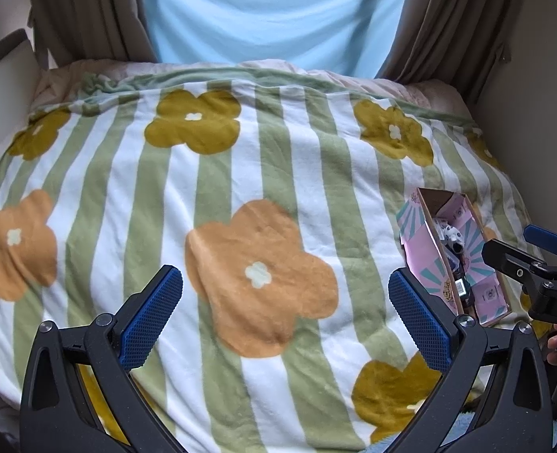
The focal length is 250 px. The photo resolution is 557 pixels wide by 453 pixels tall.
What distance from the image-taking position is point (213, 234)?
446 millimetres

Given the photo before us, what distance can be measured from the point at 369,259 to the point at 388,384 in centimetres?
25.3

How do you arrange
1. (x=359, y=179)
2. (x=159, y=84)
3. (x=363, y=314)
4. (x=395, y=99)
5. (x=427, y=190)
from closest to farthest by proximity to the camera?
(x=363, y=314) < (x=427, y=190) < (x=359, y=179) < (x=159, y=84) < (x=395, y=99)

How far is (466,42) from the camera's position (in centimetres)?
60.9

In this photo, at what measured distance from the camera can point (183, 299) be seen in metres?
0.38

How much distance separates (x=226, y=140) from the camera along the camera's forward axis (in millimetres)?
529

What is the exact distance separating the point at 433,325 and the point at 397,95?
3.053 ft

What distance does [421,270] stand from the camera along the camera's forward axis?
0.42m

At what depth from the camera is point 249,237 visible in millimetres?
463

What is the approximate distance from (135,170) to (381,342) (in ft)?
1.94

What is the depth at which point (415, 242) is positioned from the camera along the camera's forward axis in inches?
17.77

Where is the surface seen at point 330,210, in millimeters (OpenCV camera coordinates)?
(110, -34, 512)

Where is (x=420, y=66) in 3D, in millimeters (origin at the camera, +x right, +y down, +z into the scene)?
(614, -671, 763)

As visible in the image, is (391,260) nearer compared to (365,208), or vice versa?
(391,260)

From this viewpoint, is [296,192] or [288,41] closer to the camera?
[296,192]

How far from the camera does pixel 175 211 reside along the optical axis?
44.5 centimetres

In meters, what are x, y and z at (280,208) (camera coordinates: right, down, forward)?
(0.003, -0.037, 0.497)

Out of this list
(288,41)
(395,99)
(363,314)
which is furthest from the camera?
(288,41)

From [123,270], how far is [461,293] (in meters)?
0.64

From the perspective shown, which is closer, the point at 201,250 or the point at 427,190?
the point at 201,250

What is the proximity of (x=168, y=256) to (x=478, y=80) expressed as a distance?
142.0 centimetres

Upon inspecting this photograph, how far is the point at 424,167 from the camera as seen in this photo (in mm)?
568

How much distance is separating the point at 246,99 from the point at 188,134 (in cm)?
20.5
